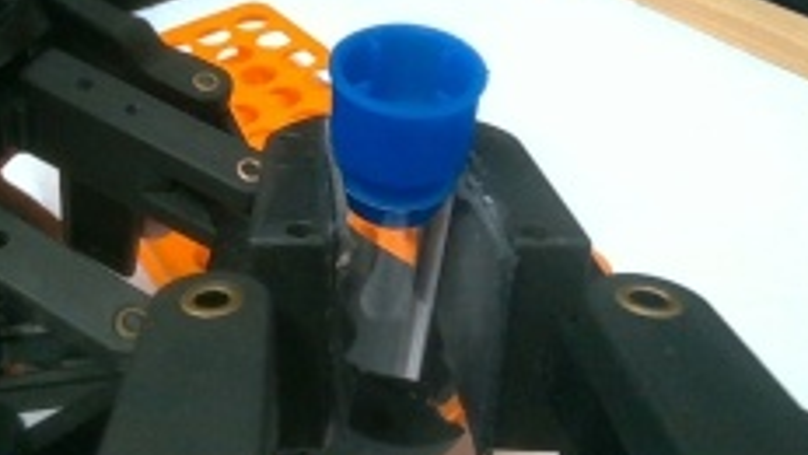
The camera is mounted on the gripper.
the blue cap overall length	0.020 m
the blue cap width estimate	0.014 m
